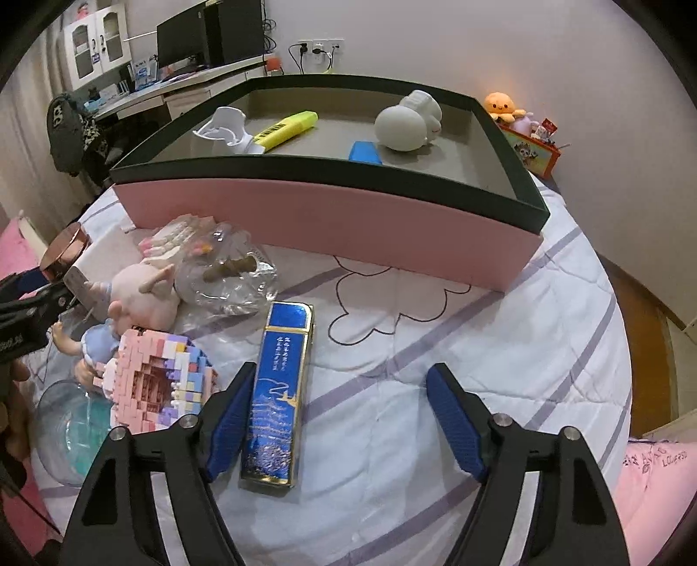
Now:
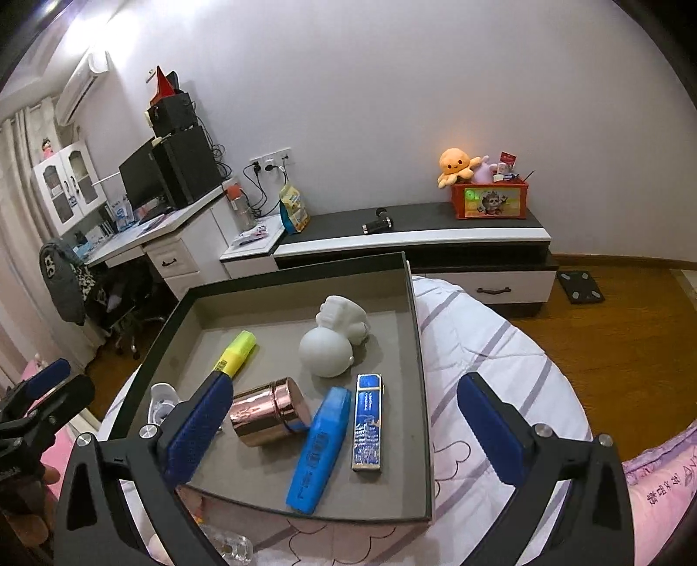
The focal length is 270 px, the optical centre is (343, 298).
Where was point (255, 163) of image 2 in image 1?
[303, 44]
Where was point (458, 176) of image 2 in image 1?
[500, 117]
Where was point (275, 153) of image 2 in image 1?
[327, 40]
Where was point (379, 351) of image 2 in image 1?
[442, 155]
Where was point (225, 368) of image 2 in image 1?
[281, 129]
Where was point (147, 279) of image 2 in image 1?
hidden
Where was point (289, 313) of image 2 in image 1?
[352, 116]
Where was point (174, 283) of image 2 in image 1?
hidden
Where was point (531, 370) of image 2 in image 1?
[568, 221]
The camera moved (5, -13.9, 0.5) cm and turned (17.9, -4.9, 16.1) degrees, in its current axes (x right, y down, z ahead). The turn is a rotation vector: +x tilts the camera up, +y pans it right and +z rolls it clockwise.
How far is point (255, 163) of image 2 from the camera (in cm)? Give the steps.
In image 1: (303, 44)
Lens distortion: too large to triangulate
Depth ≈ 122.6 cm
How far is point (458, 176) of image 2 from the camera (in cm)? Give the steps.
In image 1: (500, 117)
Lens distortion: too large to triangulate
Depth ≈ 92.2 cm
